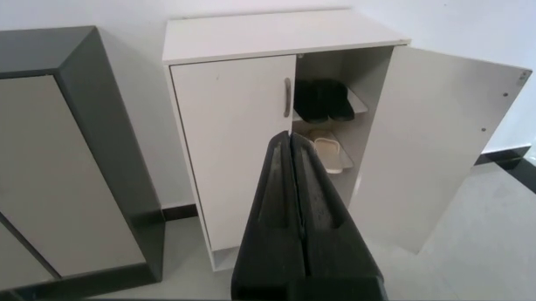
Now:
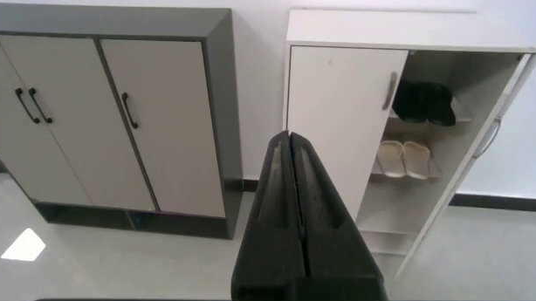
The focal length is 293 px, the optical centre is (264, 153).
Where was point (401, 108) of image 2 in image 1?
[302, 110]
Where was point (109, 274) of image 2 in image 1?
out of view
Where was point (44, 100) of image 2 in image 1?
out of view
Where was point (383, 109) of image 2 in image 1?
[285, 116]
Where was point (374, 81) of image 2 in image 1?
[269, 90]
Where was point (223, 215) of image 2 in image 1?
[141, 259]
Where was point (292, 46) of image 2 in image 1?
[170, 66]
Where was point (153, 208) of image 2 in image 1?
[50, 277]
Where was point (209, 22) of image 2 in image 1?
[64, 47]
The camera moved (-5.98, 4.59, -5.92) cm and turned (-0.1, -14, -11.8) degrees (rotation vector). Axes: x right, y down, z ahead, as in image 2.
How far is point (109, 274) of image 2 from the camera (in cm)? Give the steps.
In image 1: out of view, so can't triangulate
Depth ≈ 101.4 cm
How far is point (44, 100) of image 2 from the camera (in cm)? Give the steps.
In image 1: out of view, so can't triangulate
Depth ≈ 77.1 cm
